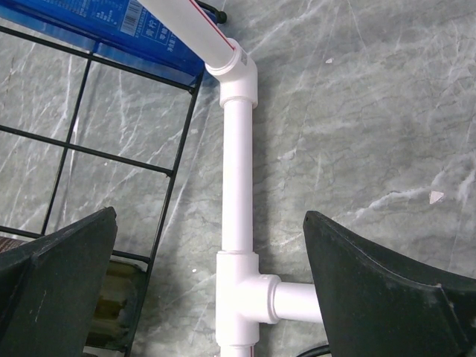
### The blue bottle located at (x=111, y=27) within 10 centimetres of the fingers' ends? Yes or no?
no

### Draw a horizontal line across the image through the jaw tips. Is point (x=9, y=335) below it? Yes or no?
yes

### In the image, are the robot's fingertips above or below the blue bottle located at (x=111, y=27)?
below

